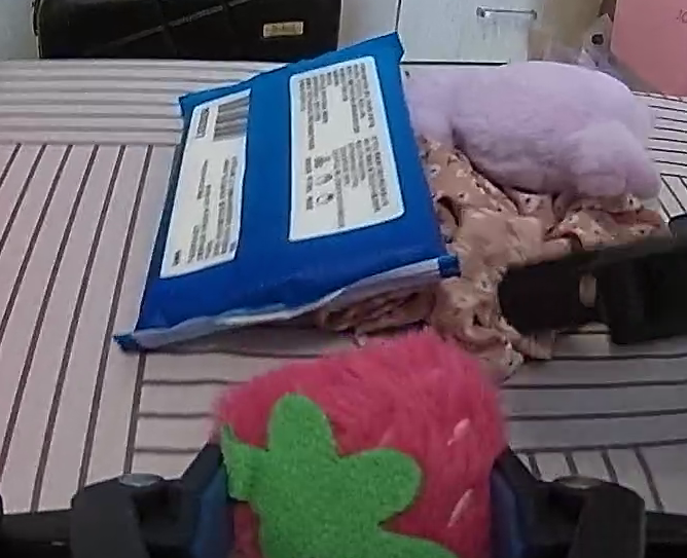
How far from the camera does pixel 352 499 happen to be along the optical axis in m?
0.126

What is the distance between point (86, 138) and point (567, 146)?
17.2 centimetres

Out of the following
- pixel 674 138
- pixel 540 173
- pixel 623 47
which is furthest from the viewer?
pixel 623 47

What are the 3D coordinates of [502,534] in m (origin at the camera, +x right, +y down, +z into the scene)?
(0.025, 0.040, 0.114)

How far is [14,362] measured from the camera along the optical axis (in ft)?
0.612

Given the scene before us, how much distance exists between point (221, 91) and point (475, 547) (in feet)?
0.660

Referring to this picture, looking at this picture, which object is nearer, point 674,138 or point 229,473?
point 229,473

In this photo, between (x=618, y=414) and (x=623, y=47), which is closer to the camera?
(x=618, y=414)

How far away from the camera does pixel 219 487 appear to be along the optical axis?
0.411 feet

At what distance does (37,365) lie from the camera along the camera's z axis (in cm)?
18.7

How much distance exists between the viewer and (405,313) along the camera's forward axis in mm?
198

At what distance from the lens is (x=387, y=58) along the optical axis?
0.842ft

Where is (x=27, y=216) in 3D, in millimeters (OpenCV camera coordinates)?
(-102, -20, 234)

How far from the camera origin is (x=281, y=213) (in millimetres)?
208

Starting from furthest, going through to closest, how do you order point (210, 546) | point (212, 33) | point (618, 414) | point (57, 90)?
point (212, 33) → point (57, 90) → point (618, 414) → point (210, 546)

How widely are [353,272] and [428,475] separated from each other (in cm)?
6.7

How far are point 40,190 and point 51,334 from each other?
0.070m

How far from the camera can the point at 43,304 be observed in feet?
0.669

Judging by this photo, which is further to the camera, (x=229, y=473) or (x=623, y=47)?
(x=623, y=47)

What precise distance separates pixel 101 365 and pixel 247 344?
3.9 cm

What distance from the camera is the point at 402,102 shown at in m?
0.234

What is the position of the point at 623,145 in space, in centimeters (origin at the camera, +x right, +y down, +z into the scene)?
(8.0, -3.8, 20.7)

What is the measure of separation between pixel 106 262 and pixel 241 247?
48mm
